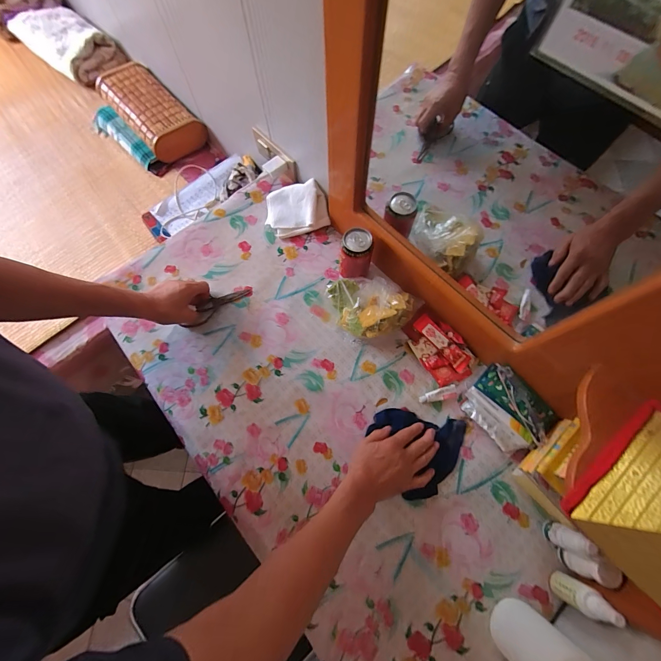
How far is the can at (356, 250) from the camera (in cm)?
63.8
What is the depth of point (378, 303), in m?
0.568
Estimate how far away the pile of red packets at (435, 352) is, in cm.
61.6
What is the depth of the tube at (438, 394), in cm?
59.7
